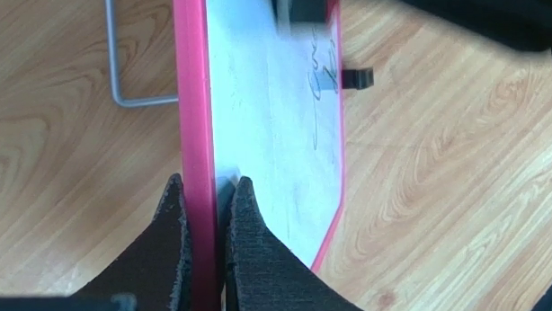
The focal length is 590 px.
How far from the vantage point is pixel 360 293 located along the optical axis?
1.452ft

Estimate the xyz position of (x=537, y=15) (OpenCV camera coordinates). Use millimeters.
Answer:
(79, -43, 184)

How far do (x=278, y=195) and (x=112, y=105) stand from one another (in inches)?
7.67

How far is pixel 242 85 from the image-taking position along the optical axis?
0.146 metres

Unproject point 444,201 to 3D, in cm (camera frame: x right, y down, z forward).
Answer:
(12.8, 3.4, 46.9)

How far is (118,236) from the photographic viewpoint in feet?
1.166

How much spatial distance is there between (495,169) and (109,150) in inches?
12.24

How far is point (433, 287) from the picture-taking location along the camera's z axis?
473 millimetres

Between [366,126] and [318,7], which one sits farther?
[366,126]

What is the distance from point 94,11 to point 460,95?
284 mm

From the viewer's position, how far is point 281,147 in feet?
0.607

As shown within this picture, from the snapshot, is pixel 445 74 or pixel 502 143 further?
pixel 502 143

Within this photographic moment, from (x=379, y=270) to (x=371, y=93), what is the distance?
0.429 feet

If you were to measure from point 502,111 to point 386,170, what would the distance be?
0.389 feet

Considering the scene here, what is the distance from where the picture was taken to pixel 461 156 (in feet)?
1.551

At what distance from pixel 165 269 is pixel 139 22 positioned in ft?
0.918

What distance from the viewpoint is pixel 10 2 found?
31.1cm

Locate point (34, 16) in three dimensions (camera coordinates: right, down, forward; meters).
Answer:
(-0.139, -0.080, 0.318)

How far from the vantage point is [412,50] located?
440 millimetres

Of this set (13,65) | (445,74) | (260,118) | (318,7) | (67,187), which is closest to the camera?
(260,118)

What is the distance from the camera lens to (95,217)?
1.140 ft

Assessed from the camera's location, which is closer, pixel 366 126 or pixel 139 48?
pixel 139 48

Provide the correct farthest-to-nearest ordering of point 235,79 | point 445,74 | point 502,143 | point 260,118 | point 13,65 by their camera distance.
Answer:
point 502,143
point 445,74
point 13,65
point 260,118
point 235,79
